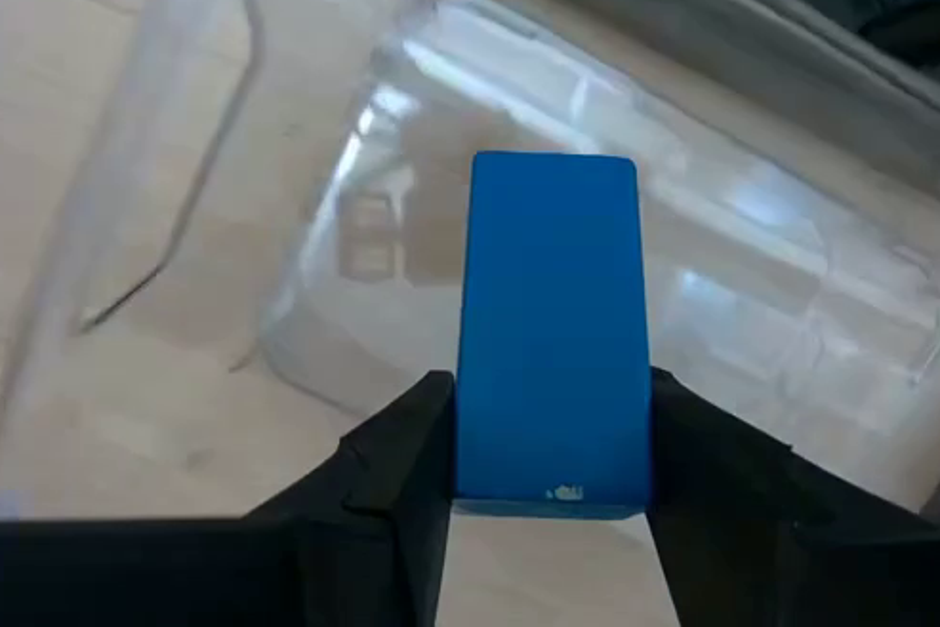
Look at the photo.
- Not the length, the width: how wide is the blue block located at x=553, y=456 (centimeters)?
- 2.8 centimeters.
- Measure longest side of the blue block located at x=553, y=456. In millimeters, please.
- 58 millimeters.
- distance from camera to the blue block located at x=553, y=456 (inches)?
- 3.5 inches.
